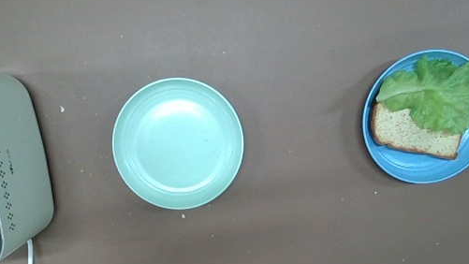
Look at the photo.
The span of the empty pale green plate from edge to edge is 7.9 inches.
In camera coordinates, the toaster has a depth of 17.4 inches.
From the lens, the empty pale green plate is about 22.1 inches away.
